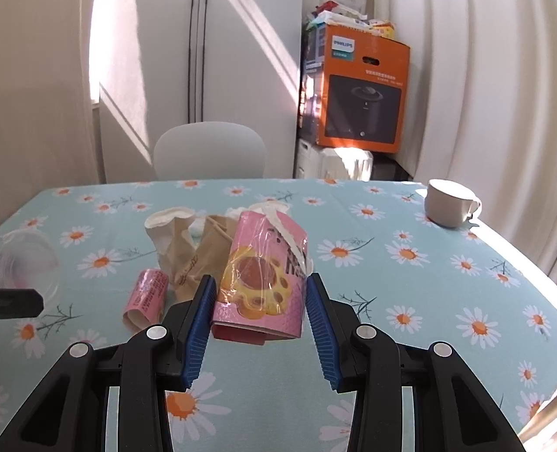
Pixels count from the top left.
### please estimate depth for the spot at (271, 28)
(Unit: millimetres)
1014 mm

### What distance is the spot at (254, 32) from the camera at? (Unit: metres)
1.007 m

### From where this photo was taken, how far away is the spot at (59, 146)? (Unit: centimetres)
52.2 cm

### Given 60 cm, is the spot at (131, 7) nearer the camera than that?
No

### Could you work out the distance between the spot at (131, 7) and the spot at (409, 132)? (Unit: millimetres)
1486 mm

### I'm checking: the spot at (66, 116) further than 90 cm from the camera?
No

